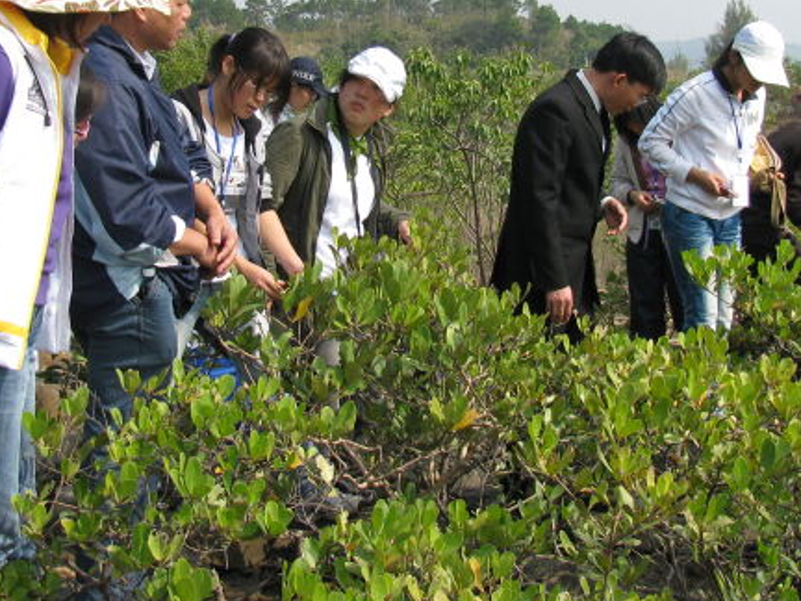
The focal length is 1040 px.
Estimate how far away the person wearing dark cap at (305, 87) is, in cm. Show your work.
Edge pixels: (305, 56), (289, 118)
True size ≈ 24.5 cm
Apparent size = sqrt((305 - 289)^2 + (118 - 56)^2) = 64 px
Distance = focal length * true size / apparent size = 1040 * 24.5 / 64 = 398.1 cm
